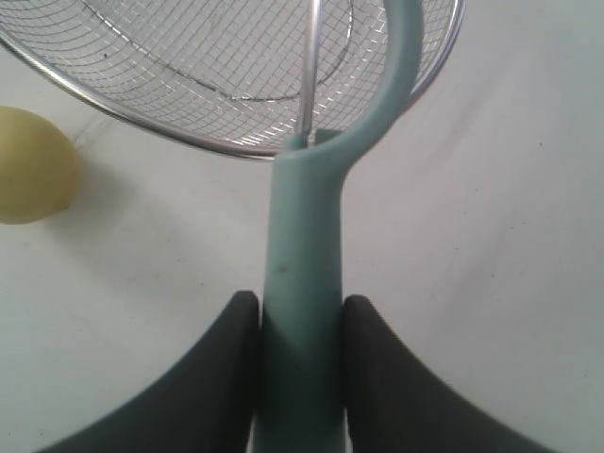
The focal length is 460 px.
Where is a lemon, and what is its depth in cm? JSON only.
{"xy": [33, 165], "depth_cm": 21.9}
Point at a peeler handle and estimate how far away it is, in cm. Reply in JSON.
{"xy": [305, 283], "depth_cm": 10.9}
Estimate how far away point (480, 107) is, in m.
0.288
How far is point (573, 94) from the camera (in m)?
0.291
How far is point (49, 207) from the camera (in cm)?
23.3
